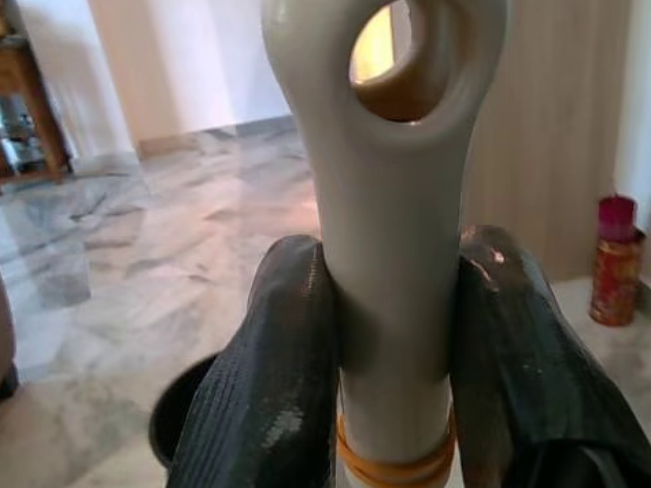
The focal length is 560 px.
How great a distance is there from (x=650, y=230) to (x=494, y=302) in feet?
4.22

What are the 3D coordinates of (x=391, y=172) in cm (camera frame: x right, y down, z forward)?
(0.8, -0.9, 6.7)

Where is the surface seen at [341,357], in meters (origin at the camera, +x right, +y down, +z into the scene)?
(0.003, 0.018, 0.090)

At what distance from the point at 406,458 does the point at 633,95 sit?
4.172ft

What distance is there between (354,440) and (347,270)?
40 millimetres

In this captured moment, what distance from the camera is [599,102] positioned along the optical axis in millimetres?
1173

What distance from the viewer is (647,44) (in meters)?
1.07

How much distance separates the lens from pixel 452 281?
83 mm

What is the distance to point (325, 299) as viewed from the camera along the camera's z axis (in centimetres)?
7.8

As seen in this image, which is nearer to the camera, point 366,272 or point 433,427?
point 366,272

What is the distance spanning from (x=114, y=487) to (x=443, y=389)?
1.14m

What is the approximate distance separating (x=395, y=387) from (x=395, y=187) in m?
0.04

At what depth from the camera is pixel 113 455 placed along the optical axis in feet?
3.73

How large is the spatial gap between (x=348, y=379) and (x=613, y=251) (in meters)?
1.21

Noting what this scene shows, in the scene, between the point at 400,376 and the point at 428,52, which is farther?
the point at 400,376

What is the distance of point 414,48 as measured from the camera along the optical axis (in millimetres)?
68

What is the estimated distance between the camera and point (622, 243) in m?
1.13

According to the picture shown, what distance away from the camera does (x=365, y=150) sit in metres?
0.07

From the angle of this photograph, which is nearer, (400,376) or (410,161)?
(410,161)

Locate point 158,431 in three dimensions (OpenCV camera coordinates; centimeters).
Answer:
(-25.1, 28.2, 85.8)

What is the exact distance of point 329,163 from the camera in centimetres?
7.0
